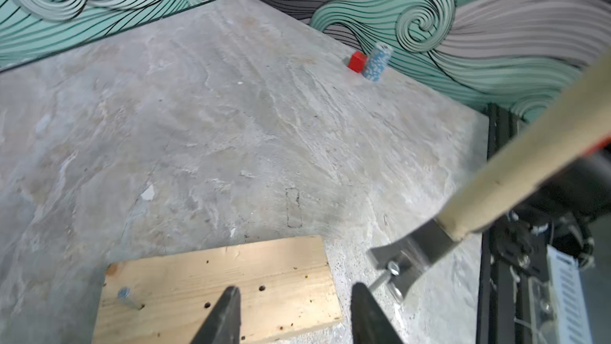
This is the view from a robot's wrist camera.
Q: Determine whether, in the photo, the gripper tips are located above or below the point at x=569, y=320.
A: above
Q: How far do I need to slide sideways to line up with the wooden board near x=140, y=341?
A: 4.8 inches to the left
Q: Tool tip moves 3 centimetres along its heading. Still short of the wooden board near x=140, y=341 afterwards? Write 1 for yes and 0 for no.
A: 1
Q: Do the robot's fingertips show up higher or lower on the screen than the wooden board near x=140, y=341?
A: higher
